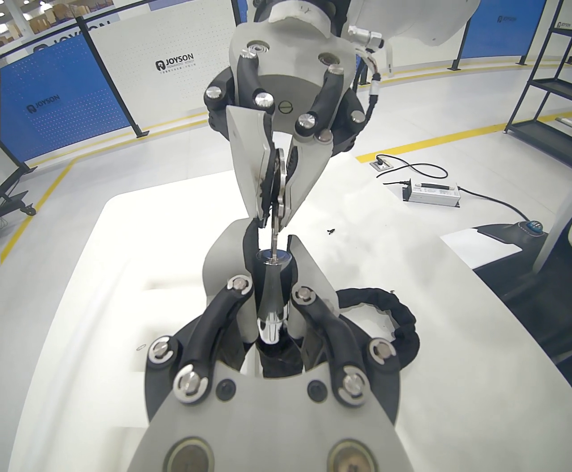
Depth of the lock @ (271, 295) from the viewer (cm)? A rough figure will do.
approximately 10 cm
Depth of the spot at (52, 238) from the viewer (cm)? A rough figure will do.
approximately 144 cm
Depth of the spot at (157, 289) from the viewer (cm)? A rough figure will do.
approximately 27 cm
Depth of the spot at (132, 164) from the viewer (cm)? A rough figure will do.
approximately 203 cm
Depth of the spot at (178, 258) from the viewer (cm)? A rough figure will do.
approximately 30 cm
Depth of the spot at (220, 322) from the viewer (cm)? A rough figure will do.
approximately 8 cm
